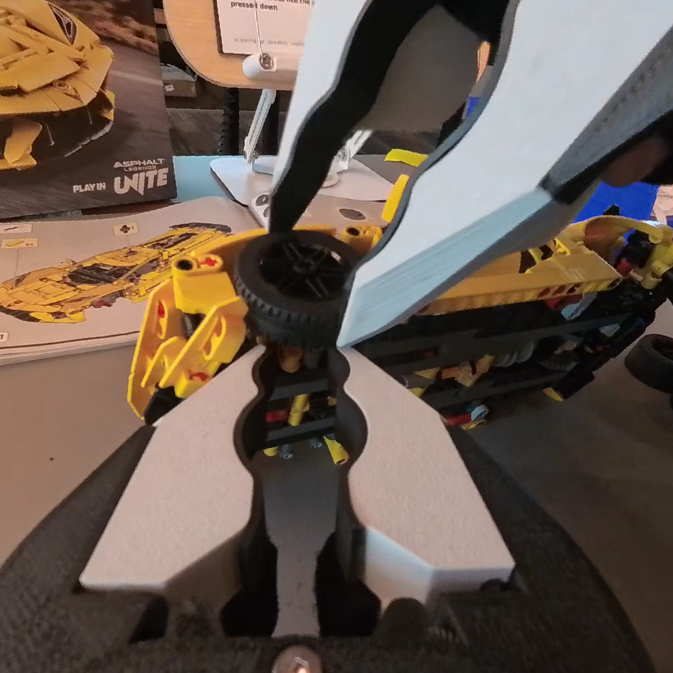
**What's farther from the viewpoint: pixel column 141, row 44 or pixel column 211, row 467?**
Pixel column 141, row 44.

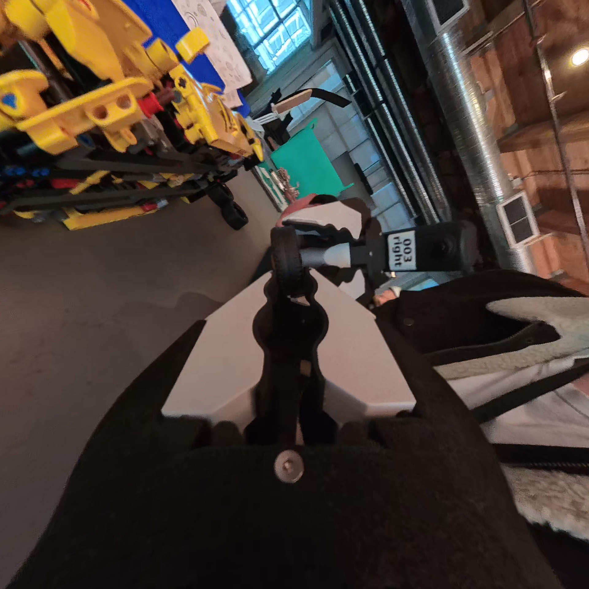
**What's farther from the viewpoint: pixel column 440, row 36 or pixel column 520, row 308?**
Pixel column 440, row 36.

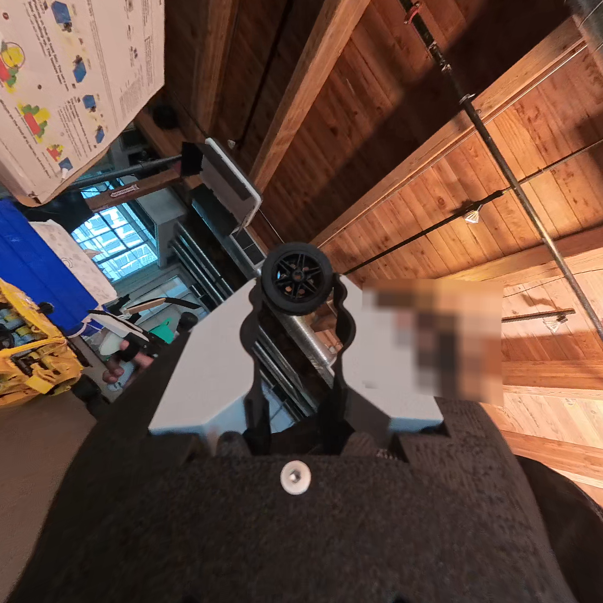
**What's farther from the viewpoint: pixel column 534, row 400 or pixel column 185, row 107?**
Pixel column 185, row 107.

